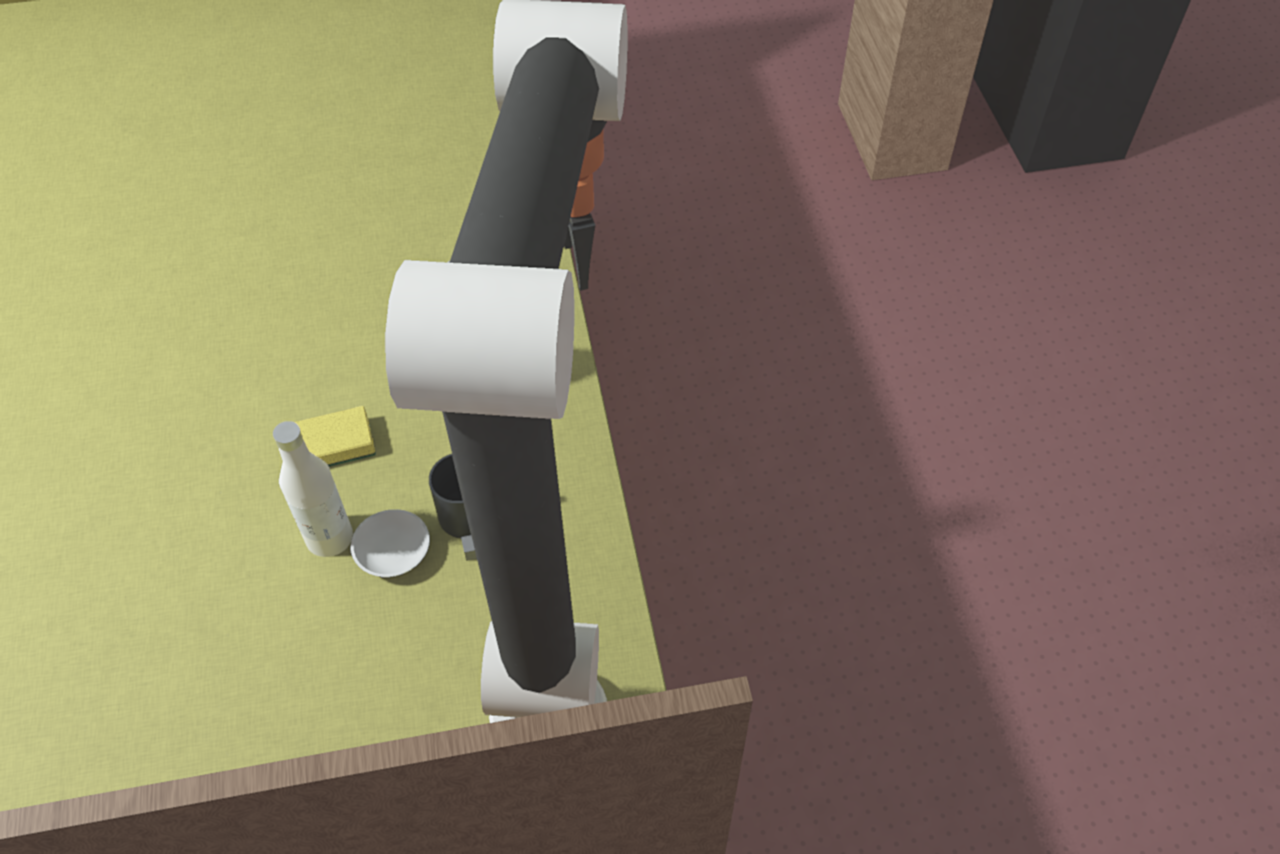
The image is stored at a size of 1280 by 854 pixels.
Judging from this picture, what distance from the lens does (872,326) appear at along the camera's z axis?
8.627 feet

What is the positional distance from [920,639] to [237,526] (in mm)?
1227

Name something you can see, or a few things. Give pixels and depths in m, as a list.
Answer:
- bowl (390, 542): 1.555 m
- bottle (311, 494): 1.436 m

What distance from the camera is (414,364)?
79.5 cm

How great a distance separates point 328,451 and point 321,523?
0.149 metres

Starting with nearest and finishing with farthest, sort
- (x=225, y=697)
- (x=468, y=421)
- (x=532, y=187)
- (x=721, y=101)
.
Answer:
(x=468, y=421), (x=532, y=187), (x=225, y=697), (x=721, y=101)

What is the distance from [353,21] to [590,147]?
1198 millimetres

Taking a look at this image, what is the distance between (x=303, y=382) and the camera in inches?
67.38

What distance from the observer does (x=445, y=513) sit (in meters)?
1.521

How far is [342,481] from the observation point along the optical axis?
1.614 meters

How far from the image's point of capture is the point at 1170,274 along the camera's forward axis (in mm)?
2716

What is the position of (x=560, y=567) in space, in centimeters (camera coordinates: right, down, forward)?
(-7.0, 12.4, 107.6)

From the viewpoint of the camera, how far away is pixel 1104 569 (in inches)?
89.81

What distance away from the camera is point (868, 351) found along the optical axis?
8.494 feet

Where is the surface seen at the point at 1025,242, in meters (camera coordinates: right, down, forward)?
(0.876, -0.419, 2.774)

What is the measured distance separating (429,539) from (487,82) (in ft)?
2.967

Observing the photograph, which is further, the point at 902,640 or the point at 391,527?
the point at 902,640

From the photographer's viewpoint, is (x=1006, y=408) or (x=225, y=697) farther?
(x=1006, y=408)
